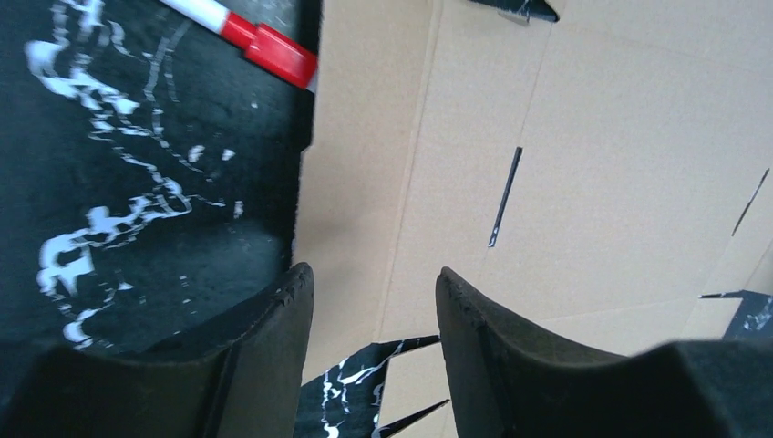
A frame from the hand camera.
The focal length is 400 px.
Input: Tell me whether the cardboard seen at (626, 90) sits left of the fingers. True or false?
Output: False.
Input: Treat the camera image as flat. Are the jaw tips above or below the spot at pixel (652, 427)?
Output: Above.
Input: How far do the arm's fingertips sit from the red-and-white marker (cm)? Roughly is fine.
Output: 9
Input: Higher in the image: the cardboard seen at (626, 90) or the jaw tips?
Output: The cardboard seen at (626, 90).
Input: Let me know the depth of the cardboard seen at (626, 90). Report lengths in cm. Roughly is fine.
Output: 22
